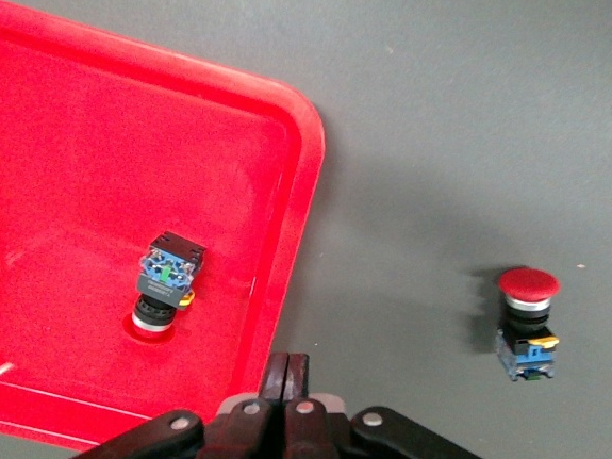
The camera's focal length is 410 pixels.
nearest pick (pixel (436, 231), pixel (397, 439)):
Pixel (397, 439)
depth reading for the red tray seen at (100, 141):
28.8 cm
pixel (505, 96) z-depth:
26.3 cm
est. distance the red tray seen at (100, 141) to pixel (156, 308):
12.3 cm
pixel (591, 258) range from camera:
29.7 cm
Distance (pixel (591, 258), pixel (397, 439)):
27.5 cm
closest to lens, pixel (389, 23) or pixel (156, 308):
Pixel (389, 23)
